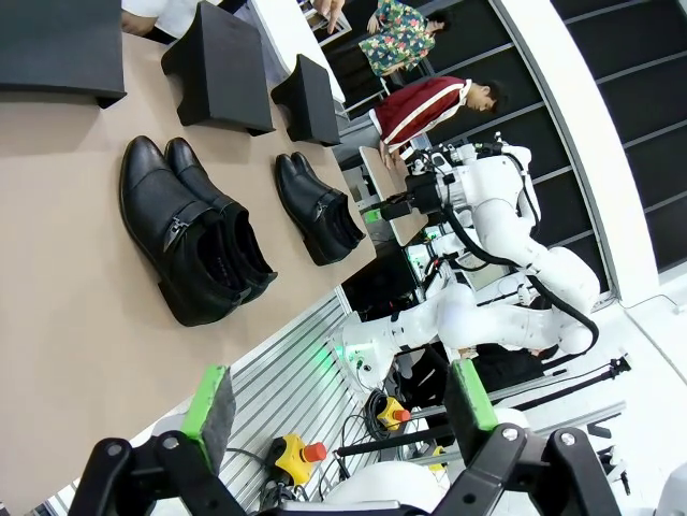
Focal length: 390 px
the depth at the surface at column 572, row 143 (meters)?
3.773 m

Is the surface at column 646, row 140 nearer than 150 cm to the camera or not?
no

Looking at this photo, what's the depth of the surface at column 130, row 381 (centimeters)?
37.5 cm

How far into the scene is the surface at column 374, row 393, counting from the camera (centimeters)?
113.8 cm

